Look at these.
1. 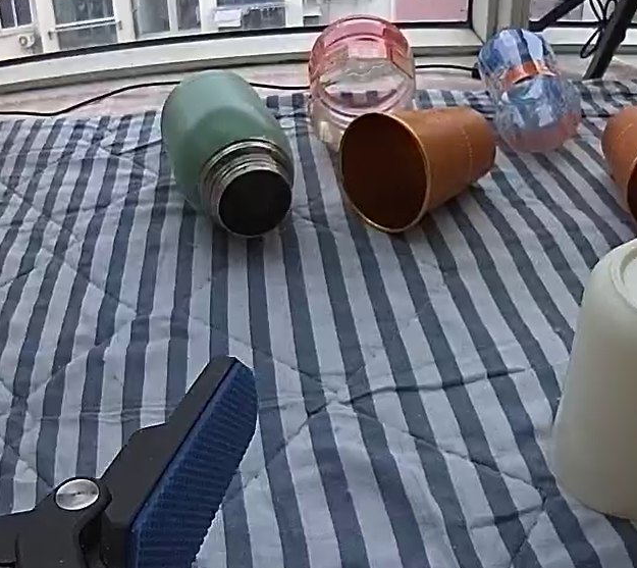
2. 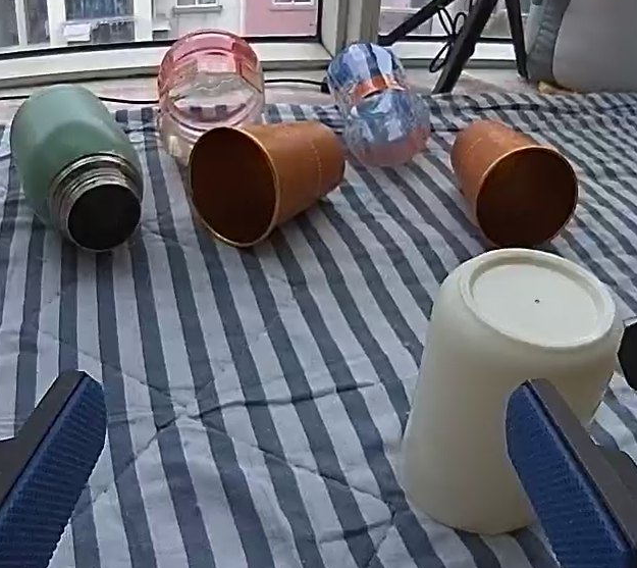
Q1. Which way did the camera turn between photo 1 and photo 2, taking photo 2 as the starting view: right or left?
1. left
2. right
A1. 1

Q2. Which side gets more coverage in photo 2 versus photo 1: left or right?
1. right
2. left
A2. 1

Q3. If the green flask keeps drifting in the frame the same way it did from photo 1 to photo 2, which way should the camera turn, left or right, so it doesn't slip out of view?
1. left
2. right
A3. 1

